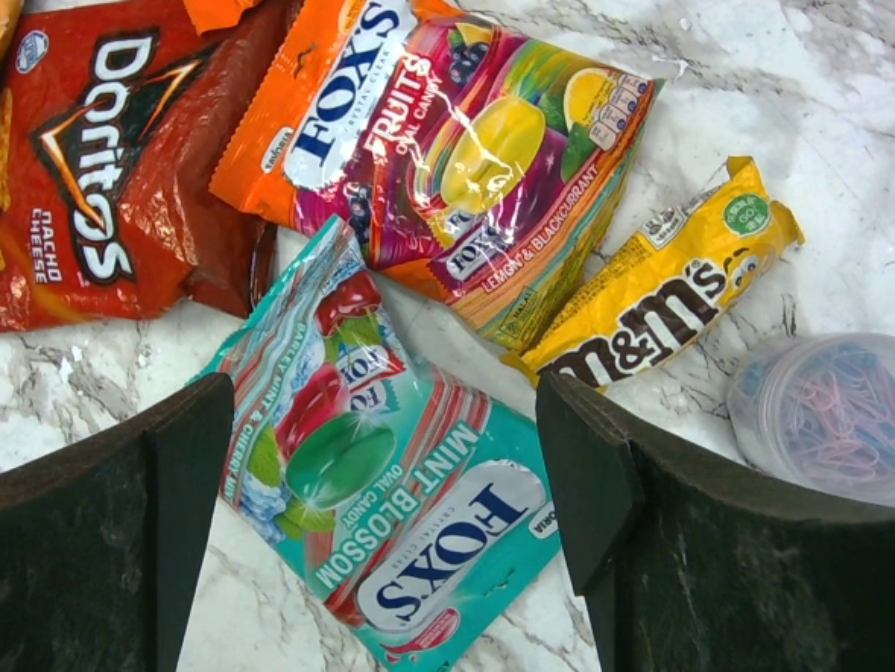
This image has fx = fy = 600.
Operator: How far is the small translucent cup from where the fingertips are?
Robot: 16 centimeters
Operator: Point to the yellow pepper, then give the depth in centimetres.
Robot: can't see any yellow pepper
